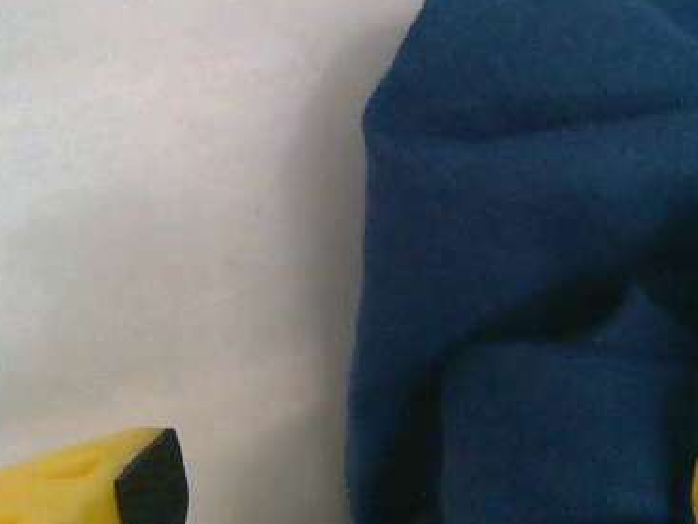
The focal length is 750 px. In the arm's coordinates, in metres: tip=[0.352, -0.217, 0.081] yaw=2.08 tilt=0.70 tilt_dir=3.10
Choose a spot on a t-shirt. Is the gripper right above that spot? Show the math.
T-shirt: at (615, 227)
Going straight down, the gripper lands at: (356, 421)
Error right in the picture ≈ 0.042 m
Error up in the picture ≈ 0.032 m
Picture right, in the arm's axes = (cos(yaw), sin(yaw)) = (cos(2.08), sin(2.08)) = (-0.487, 0.873)
Picture up, in the arm's axes = (-sin(yaw), cos(yaw)) = (-0.873, -0.487)
Move = error right · picture right + error up · picture up = 0.042 · (-0.487, 0.873) + 0.032 · (-0.873, -0.487) = (-0.048, 0.021) m
New position = tip + move = (0.352, -0.217) + (-0.048, 0.021) = (0.304, -0.196) m
Length of the move = √((-0.048)² + 0.021²) = 0.052 m
Lined up (within 0.02 m)? 0.052 ≥ 0.02, so no
